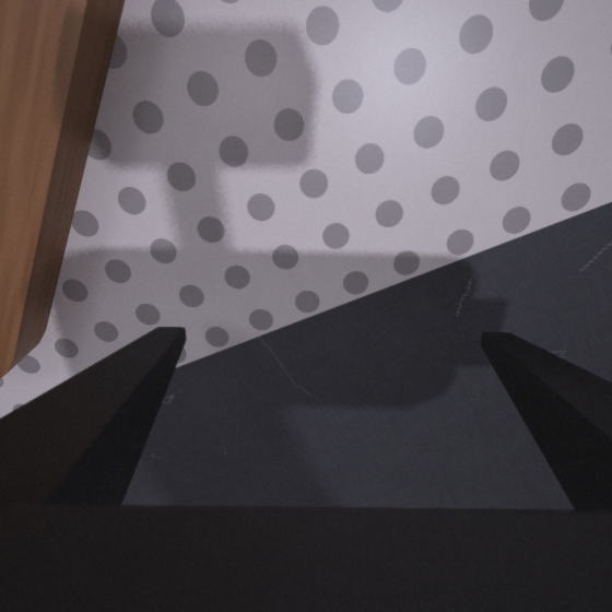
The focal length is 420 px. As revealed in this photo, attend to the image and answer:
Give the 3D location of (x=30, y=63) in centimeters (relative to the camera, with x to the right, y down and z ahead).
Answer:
(-6.6, -5.8, 10.1)

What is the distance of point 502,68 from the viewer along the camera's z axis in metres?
0.103

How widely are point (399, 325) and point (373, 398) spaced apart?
0.102ft

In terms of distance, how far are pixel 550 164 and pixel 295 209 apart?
2.75 inches

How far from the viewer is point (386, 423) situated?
0.156 metres

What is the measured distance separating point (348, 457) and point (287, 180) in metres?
0.108

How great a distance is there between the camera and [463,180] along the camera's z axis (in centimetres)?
11.5

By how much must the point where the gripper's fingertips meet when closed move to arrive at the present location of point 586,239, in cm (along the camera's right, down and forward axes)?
(7.4, -2.8, 0.1)

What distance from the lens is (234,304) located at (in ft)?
0.438

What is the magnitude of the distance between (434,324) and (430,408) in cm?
3.5

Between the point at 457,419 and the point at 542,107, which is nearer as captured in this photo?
the point at 542,107

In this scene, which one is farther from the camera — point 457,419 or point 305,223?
point 457,419

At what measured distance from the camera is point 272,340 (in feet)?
0.459

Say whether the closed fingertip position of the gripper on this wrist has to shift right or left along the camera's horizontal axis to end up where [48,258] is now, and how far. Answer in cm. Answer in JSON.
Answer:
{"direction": "left", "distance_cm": 8.0}

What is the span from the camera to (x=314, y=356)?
0.468 ft

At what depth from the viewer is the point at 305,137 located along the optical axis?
0.110 m

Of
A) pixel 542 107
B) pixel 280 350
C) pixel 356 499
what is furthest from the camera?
pixel 356 499

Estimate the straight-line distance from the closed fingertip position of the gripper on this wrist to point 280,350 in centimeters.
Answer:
2.7

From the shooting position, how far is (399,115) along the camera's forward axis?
0.108 metres

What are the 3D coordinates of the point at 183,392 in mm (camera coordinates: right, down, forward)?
(-44, 31, 150)

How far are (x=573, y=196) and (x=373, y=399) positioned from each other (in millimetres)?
88

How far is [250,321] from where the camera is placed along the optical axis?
0.136m

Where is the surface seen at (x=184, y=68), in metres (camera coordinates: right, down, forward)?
(-0.030, -0.059, 0.104)

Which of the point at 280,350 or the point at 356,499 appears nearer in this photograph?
the point at 280,350

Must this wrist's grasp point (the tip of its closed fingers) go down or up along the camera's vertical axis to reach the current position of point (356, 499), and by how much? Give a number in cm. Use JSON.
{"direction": "down", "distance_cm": 7.3}

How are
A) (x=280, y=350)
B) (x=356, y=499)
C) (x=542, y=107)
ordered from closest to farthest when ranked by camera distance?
1. (x=542, y=107)
2. (x=280, y=350)
3. (x=356, y=499)

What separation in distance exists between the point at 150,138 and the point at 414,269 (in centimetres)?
8.3
